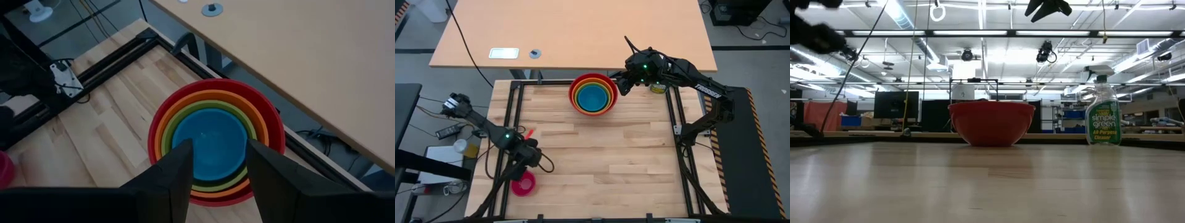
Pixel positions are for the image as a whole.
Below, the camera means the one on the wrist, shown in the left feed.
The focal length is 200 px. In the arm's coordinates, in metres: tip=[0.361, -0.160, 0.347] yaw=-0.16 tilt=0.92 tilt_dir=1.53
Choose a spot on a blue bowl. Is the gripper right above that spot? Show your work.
Blue bowl: at (208, 140)
Going straight down, the gripper lands at: (229, 204)
Gap right in the image ≈ -0.037 m
Gap up in the image ≈ 0.140 m
Image right, in the arm's axes = (cos(yaw), sin(yaw)) = (cos(-0.16), sin(-0.16)) = (0.987, -0.159)
Image up, in the arm's axes = (-sin(yaw), cos(yaw)) = (0.159, 0.987)
Move = gap right · image right + gap up · image up = -0.037 · (0.987, -0.159) + 0.140 · (0.159, 0.987) = (-0.014, 0.144) m
Goal = tip + move = (0.361, -0.160) + (-0.014, 0.144) = (0.347, -0.016) m
Distance to move = √((-0.014)² + 0.144²) = 0.145 m
Lined up (within 0.02 m)? 0.145 ≥ 0.02, so no
